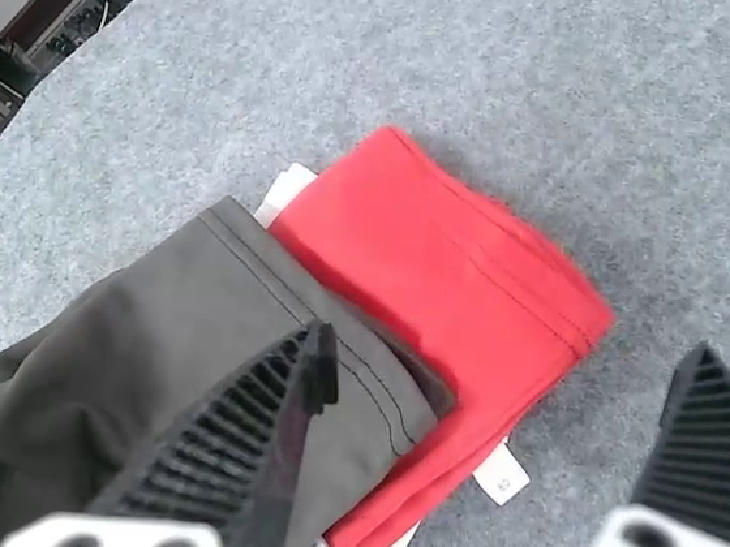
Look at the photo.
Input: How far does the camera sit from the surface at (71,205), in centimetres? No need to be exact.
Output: 36 centimetres.
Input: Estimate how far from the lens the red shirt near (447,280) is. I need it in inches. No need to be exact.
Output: 9 inches.
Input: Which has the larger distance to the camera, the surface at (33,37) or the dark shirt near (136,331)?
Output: The surface at (33,37).
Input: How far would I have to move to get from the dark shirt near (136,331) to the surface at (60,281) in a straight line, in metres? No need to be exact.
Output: 0.11 metres.
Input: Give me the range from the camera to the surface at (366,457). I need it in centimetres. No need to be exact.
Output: 21 centimetres.
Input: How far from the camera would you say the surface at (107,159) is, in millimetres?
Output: 362 millimetres.
